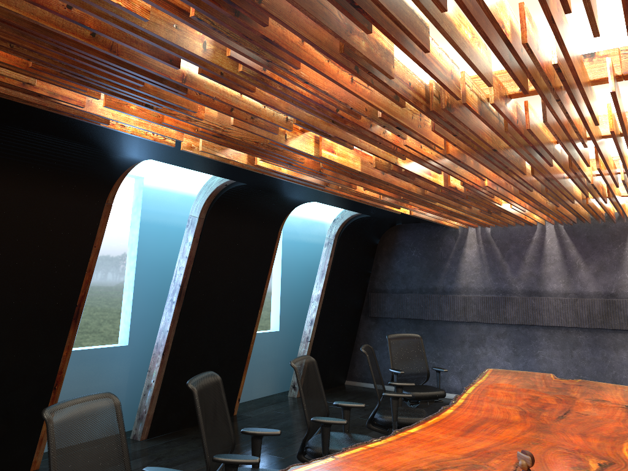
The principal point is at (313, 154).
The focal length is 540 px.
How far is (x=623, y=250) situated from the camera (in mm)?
8419

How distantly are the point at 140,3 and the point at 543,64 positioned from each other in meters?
1.95

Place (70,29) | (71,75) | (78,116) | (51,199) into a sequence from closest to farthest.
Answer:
(70,29), (71,75), (78,116), (51,199)

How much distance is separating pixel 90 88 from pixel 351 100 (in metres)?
1.51

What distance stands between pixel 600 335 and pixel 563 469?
603 cm

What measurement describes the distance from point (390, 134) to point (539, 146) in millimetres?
1231

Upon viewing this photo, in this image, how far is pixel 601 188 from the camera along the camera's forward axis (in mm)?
6234

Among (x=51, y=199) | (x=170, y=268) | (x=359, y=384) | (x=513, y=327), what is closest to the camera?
(x=51, y=199)

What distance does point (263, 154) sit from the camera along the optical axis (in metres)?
4.54

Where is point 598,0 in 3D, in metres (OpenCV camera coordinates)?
(1.72, -0.94, 3.26)

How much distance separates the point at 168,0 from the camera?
2187 millimetres

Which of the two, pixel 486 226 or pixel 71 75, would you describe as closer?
pixel 71 75

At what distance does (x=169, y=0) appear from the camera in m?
2.19

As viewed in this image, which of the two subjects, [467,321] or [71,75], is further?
[467,321]

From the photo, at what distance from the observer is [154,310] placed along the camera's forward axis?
7427 mm

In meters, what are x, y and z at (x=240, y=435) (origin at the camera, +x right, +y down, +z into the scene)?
(-0.92, 3.53, 6.78)

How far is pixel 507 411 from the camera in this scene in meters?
4.67

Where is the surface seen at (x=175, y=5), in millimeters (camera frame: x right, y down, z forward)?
(-572, -613, 2214)

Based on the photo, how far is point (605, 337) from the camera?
8.31m

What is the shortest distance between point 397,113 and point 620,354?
7027 millimetres

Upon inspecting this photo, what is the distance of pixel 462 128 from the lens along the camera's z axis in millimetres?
3774

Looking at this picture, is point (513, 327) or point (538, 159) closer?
point (538, 159)

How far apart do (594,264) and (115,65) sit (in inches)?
329
